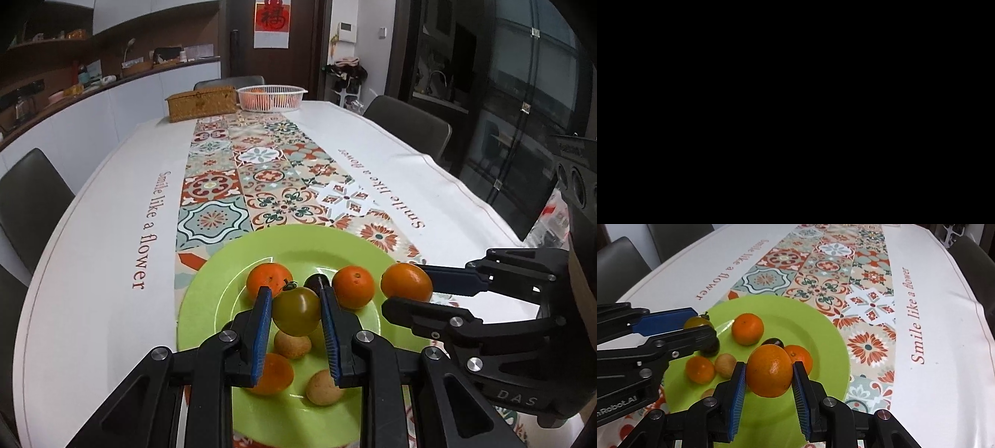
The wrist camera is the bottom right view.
The physical width of the orange at <769, 371> comes out to 29mm.
As for the green plate at <826, 326> and the orange at <769, 371>, the farther away is the green plate.
